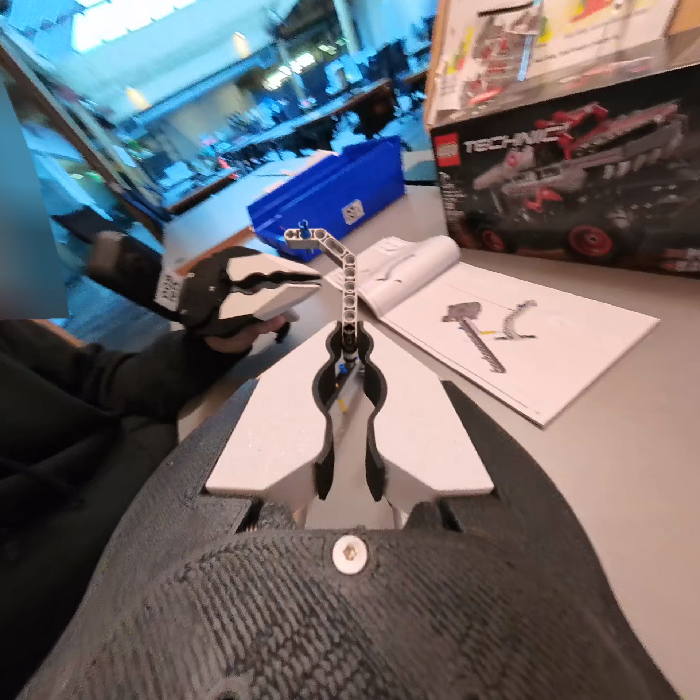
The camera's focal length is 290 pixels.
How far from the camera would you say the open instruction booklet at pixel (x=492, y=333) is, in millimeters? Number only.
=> 270
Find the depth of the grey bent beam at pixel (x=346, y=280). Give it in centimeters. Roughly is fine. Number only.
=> 15
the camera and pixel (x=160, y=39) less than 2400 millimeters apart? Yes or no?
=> No.
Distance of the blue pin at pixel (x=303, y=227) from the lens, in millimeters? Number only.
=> 153
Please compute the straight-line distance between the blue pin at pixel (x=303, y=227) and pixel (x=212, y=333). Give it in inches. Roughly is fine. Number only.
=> 7
